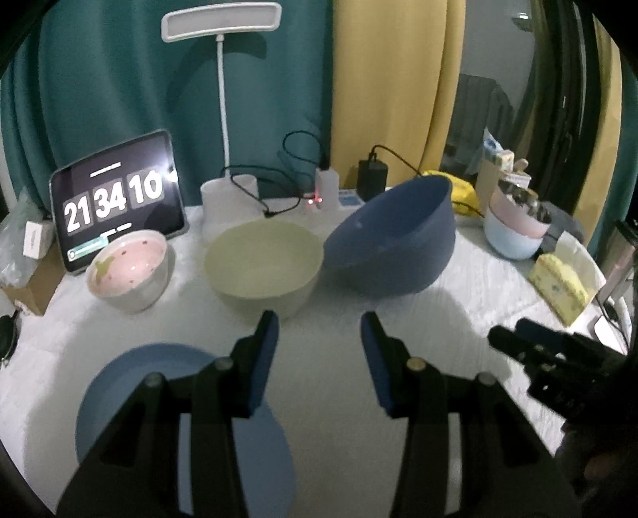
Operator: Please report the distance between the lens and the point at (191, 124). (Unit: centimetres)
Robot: 32.3 cm.
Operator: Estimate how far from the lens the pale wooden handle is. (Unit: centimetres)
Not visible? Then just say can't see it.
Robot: can't see it
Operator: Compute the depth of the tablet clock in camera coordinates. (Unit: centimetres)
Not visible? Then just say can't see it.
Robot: 28.1 cm.
